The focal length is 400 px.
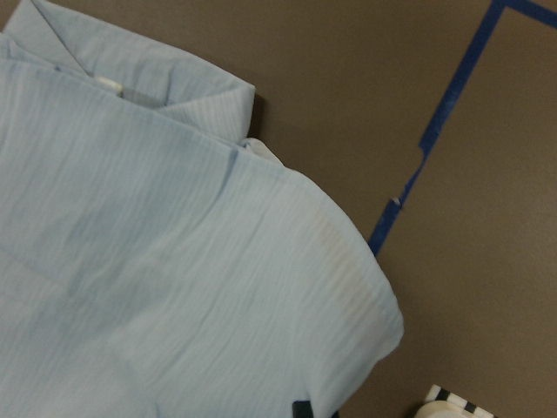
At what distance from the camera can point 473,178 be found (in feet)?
0.93

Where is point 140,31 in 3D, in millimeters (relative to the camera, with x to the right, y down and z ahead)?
(-107, -136, 311)

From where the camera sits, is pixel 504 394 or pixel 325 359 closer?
pixel 325 359

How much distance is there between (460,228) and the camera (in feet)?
0.94

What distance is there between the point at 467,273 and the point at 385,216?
0.230 ft

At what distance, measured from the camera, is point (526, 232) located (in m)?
0.28

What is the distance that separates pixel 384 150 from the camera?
29.1 centimetres

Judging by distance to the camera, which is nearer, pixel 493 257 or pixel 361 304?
pixel 361 304

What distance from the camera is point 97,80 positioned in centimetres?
30.7

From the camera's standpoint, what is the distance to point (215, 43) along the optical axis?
30.5 cm

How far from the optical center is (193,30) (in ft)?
1.01

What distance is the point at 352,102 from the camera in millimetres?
294

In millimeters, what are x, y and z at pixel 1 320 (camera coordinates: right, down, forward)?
(-214, 87, 308)

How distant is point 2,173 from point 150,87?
132 millimetres

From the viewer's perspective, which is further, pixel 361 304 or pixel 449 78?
pixel 449 78

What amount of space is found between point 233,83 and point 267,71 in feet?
0.09

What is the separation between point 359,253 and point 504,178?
0.12 m

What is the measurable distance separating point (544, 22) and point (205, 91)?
0.24 metres

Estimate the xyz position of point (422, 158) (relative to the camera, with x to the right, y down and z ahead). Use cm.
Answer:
(10.2, -3.5, 28.8)

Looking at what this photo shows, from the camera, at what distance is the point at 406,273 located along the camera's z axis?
28.9cm

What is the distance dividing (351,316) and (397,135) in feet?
0.46
